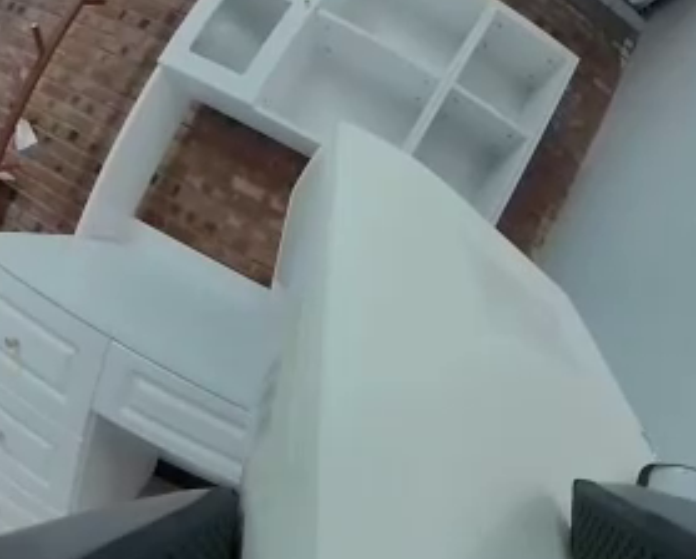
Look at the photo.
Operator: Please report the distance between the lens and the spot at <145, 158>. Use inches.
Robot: 42.6in.
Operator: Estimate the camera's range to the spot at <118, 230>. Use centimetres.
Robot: 112.8cm.
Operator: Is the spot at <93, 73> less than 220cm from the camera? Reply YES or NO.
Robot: YES.
